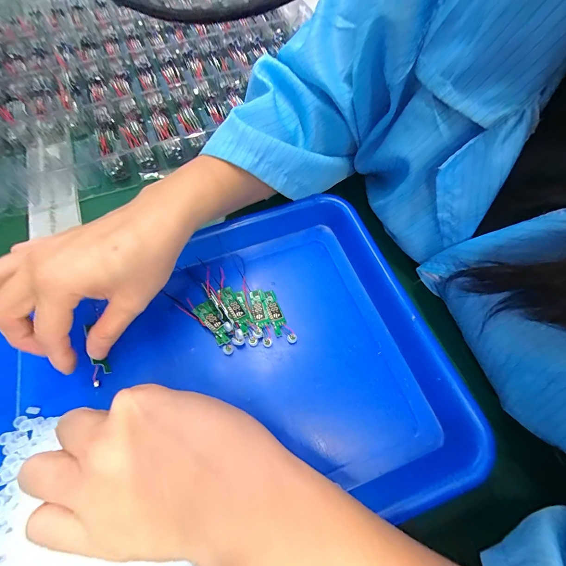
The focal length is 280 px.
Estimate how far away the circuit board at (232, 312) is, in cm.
23.9
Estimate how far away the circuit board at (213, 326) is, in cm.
23.6
